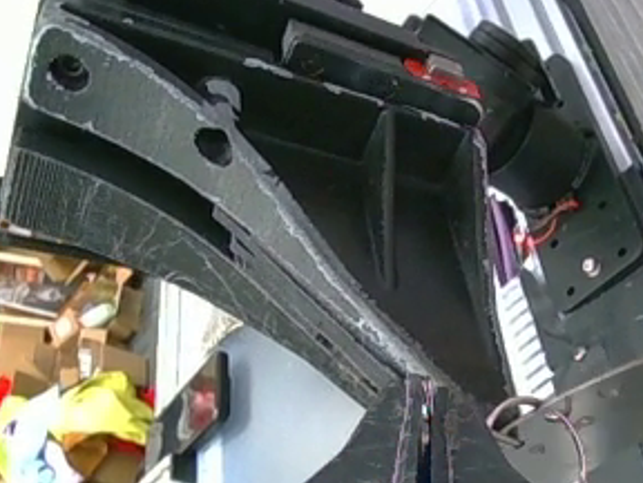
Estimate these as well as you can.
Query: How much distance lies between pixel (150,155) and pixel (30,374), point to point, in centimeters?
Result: around 336.4 cm
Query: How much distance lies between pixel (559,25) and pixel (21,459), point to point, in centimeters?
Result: around 258.3 cm
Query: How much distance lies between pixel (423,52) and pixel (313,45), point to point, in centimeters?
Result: around 3.1 cm
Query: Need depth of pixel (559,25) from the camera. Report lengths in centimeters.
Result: around 63.9 cm
